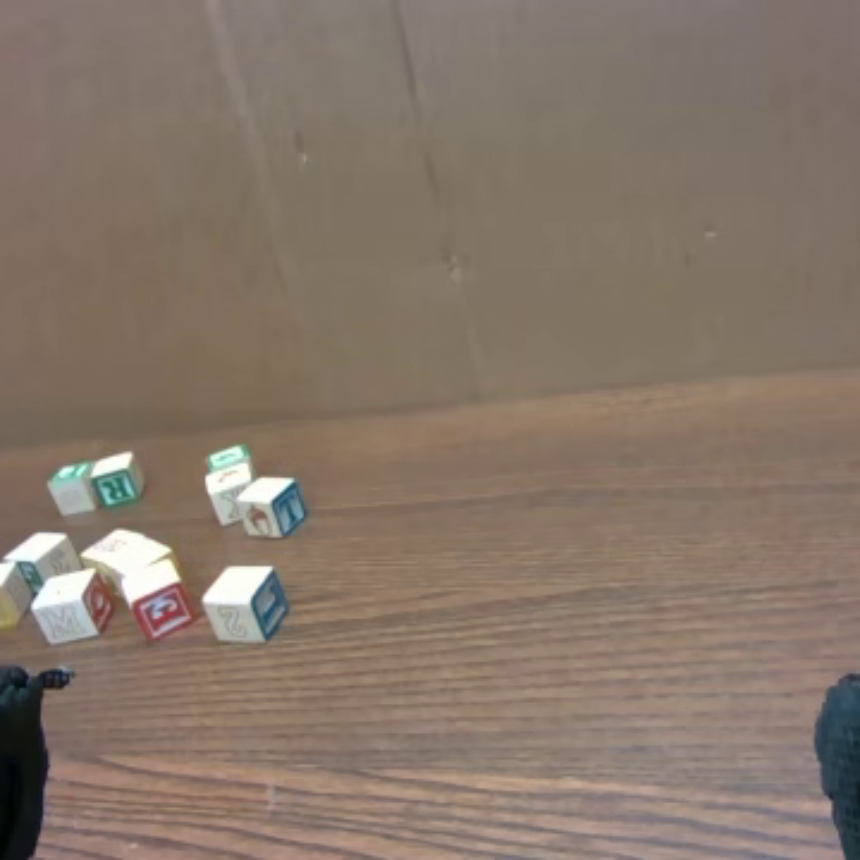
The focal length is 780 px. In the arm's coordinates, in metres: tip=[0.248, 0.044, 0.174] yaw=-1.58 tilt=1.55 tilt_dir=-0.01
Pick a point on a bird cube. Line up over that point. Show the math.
Bird cube: pixel (247, 607)
Spot straight below the gripper: below the picture
Offset right in the picture ≈ -0.145 m
Offset up in the picture ≈ 0.262 m
Picture right, in the arm's axes = (cos(yaw), sin(yaw)) = (cos(-1.58), sin(-1.58)) = (-0.009, -1.000)
Picture up, in the arm's axes = (-sin(yaw), cos(yaw)) = (1.000, -0.009)
Move = offset right × picture right + offset up × picture up = -0.145 × (-0.009, -1.000) + 0.262 × (1.000, -0.009) = (0.263, 0.143) m
Goal = tip + move = (0.248, 0.044) + (0.263, 0.143) = (0.511, 0.187) m
Length of the move = √(0.263² + 0.143²) = 0.299 m
Lined up already (within 0.02 m)? 0.299 ≥ 0.02, so no
